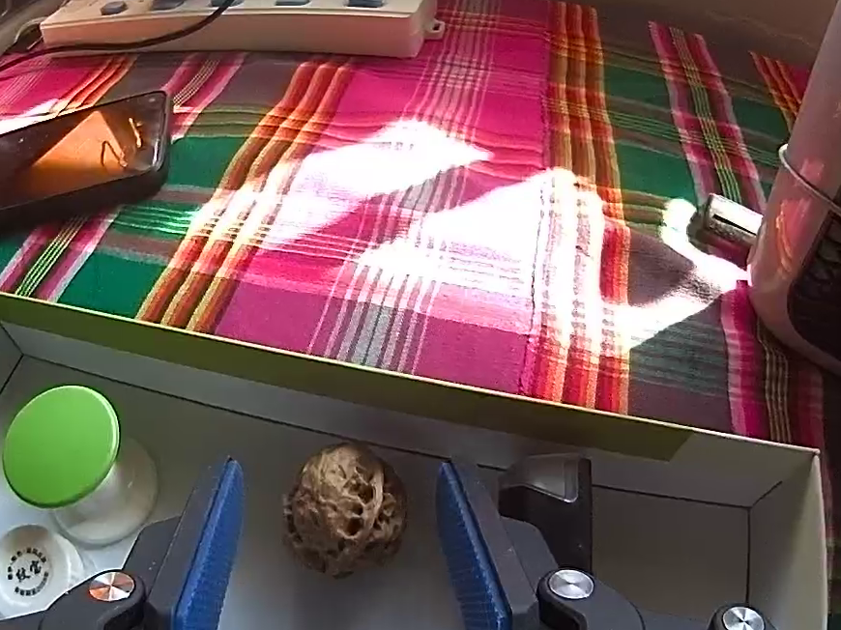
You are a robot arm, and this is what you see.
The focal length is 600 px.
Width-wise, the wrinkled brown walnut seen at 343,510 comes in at 1.1in.
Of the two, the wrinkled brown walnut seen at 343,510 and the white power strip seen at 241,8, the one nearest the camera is the wrinkled brown walnut.
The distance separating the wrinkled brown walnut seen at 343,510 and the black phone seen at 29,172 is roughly 8.3in.
